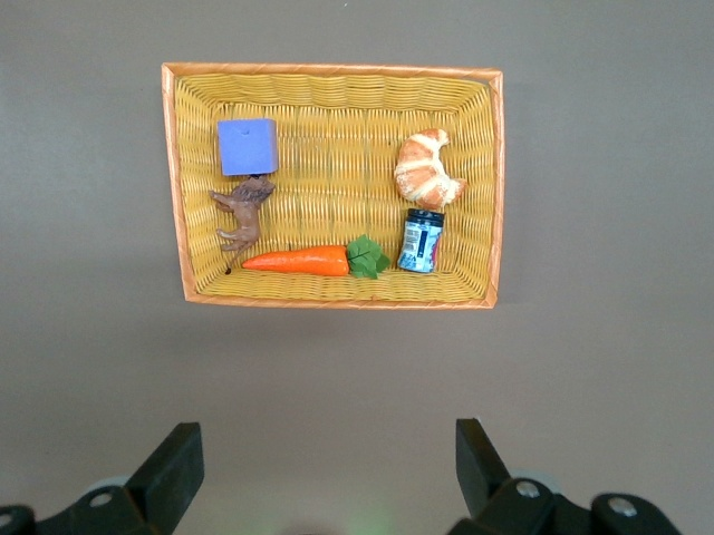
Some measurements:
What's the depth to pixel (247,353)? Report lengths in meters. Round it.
0.61 meters

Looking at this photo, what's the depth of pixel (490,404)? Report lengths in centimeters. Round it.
62 centimeters

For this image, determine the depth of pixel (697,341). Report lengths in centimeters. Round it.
61 centimeters

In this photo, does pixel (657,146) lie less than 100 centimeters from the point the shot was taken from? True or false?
true

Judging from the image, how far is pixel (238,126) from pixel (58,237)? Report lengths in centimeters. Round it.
30 centimeters

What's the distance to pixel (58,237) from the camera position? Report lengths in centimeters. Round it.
58 centimeters

